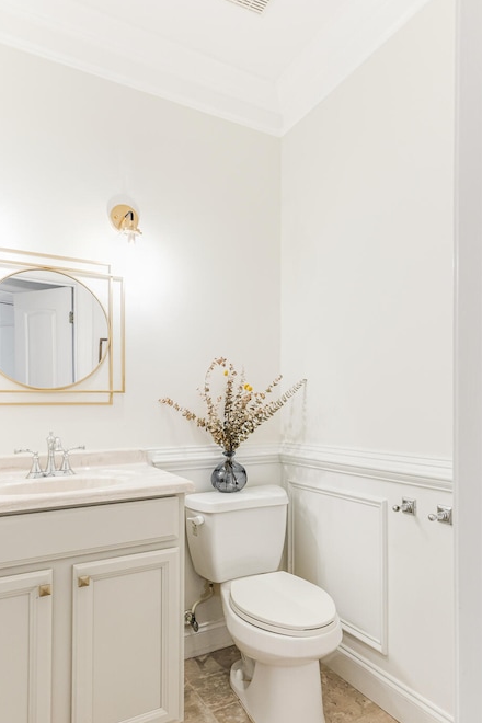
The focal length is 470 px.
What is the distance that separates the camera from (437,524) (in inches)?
57.4

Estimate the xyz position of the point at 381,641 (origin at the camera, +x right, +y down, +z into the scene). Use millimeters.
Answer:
(513, 1023, 1604)

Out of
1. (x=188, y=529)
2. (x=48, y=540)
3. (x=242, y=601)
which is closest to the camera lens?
(x=48, y=540)

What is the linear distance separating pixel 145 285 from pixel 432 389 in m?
1.22

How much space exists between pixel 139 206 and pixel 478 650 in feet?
6.47

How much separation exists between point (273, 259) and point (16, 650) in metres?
1.89

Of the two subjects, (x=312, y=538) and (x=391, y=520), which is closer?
(x=391, y=520)

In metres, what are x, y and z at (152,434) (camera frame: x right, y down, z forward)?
(-0.37, 0.32, 2.00)

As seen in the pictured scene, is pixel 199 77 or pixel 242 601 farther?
pixel 199 77

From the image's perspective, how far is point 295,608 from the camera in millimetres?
1513

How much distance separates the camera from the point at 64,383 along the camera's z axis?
6.13ft

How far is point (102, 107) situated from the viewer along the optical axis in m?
2.06

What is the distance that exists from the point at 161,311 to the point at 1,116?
0.88 m

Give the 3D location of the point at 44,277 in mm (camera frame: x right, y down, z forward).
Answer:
(-749, -308, 1887)

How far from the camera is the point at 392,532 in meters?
1.62

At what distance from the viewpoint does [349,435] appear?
187cm

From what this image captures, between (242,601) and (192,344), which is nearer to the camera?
(242,601)

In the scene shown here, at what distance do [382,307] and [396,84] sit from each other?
0.78 metres

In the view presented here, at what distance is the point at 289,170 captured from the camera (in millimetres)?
2387

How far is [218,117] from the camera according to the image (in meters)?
2.30

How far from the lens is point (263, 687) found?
4.95ft

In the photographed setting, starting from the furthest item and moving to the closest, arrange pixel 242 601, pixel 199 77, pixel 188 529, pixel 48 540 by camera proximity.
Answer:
pixel 199 77
pixel 188 529
pixel 242 601
pixel 48 540

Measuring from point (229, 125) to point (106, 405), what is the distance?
141 cm
